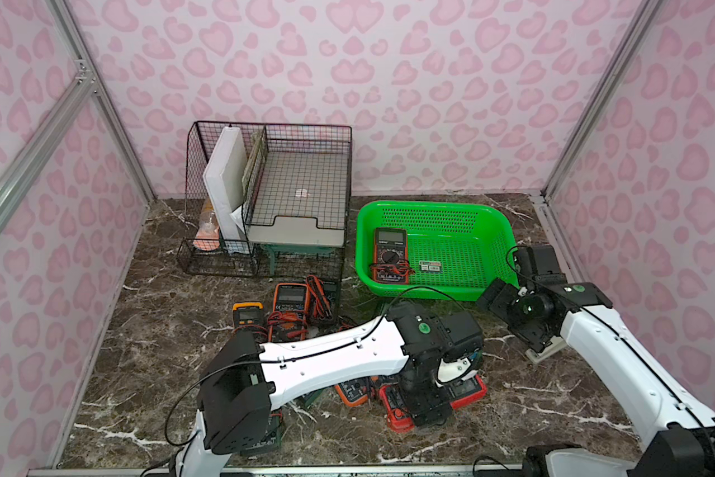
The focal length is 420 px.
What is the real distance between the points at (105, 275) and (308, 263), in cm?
51.5
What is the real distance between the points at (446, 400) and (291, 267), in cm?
53.1
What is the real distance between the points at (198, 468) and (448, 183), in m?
0.986
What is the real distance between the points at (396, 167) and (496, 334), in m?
0.524
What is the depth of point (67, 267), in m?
0.910
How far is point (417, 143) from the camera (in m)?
1.144
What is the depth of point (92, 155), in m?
0.993
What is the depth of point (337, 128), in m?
1.055
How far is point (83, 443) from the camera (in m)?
0.815
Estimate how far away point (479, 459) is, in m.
0.770
